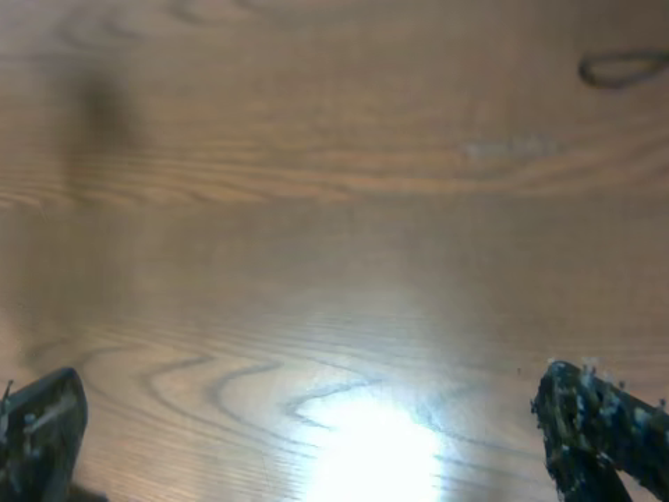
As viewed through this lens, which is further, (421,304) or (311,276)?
(311,276)

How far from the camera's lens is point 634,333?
38.7cm

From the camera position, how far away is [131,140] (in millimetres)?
556

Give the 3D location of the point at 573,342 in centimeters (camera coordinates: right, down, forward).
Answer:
(20.3, 7.8, 40.0)

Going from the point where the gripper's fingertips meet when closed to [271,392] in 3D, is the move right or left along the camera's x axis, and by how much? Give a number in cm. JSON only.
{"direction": "left", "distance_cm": 6.2}

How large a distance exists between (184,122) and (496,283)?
392 mm

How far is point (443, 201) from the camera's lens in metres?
0.44

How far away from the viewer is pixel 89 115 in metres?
0.58

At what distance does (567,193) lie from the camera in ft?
1.33

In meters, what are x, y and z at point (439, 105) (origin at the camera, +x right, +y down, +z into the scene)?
(0.100, -0.140, 0.442)

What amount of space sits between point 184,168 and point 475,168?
0.33 metres

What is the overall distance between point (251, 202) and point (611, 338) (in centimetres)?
36.3

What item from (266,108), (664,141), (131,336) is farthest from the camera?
(131,336)

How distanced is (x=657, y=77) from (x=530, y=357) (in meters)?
0.26

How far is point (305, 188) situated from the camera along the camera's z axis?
0.48m

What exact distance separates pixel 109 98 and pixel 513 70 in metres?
0.48

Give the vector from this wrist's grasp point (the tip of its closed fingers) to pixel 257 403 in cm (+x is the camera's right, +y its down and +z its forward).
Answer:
(-7.8, 13.3, 39.7)

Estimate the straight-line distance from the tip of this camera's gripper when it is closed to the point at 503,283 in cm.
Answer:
36.1

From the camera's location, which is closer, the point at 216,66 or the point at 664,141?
the point at 664,141

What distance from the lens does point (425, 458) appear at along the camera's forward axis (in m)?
0.43

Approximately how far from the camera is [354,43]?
0.47 meters

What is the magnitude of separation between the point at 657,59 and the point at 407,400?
0.36 metres

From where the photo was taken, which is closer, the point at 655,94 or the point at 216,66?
the point at 655,94

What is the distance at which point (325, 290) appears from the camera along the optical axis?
1.544ft

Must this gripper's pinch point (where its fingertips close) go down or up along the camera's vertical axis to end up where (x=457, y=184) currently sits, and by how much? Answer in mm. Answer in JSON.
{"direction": "up", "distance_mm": 97}

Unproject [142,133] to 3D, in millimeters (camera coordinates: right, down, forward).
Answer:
(-241, -148, 551)

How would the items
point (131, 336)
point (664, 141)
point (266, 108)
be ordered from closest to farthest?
point (664, 141), point (266, 108), point (131, 336)
